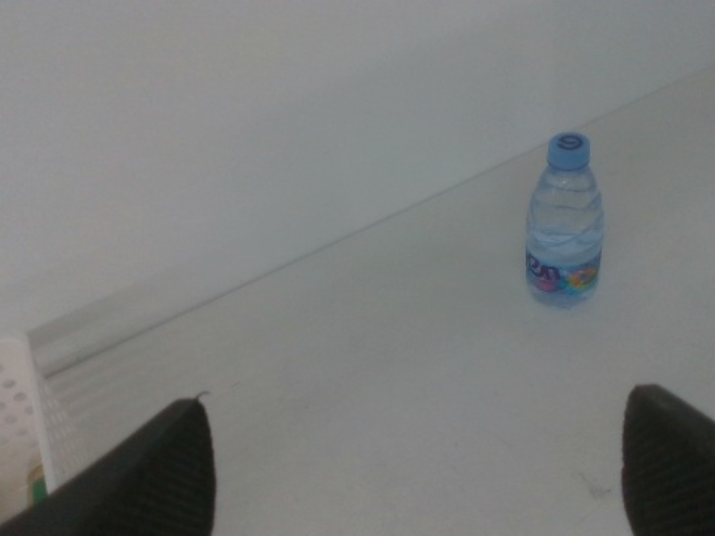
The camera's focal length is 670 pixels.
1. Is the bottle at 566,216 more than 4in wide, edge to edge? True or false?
false
